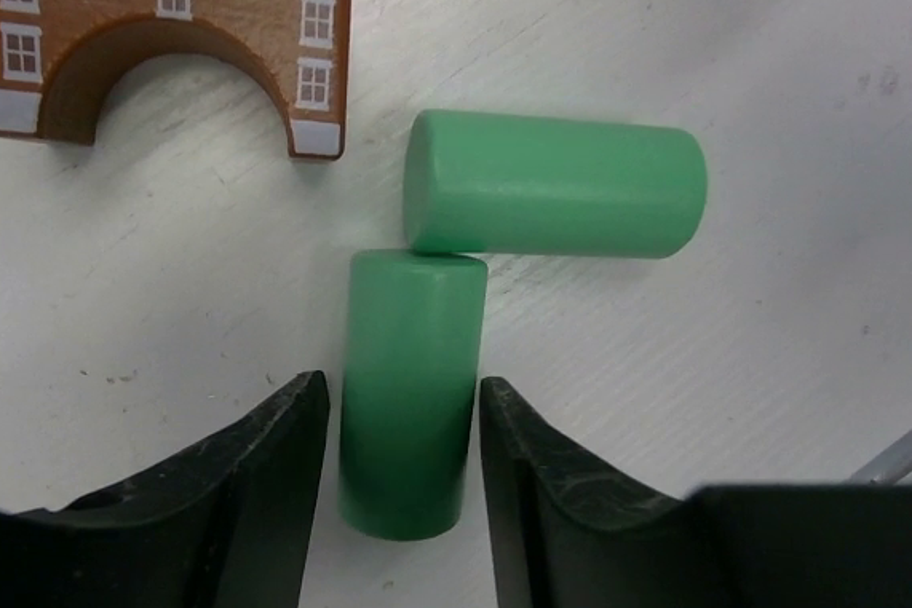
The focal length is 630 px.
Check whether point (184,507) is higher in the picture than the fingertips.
No.
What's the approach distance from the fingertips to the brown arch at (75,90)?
Around 2 centimeters.
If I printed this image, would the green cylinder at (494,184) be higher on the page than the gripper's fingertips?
Yes.
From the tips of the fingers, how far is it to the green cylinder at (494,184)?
Around 5 centimeters.
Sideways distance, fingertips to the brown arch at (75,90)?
Left by 6 centimeters.
